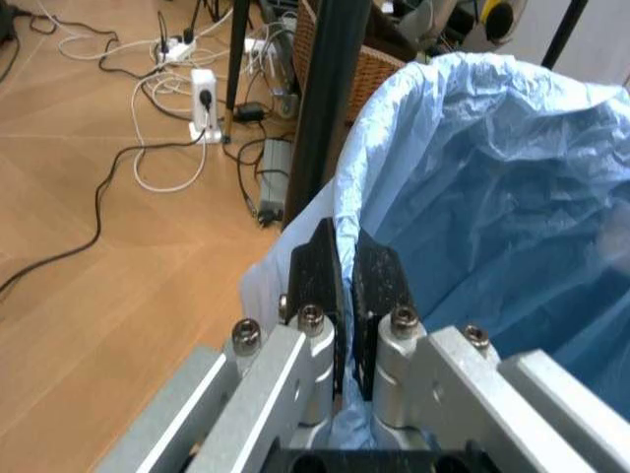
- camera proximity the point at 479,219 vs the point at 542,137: the point at 542,137
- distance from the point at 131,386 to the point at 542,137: 63.6 centimeters
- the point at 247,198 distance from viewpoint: 91.3 centimeters
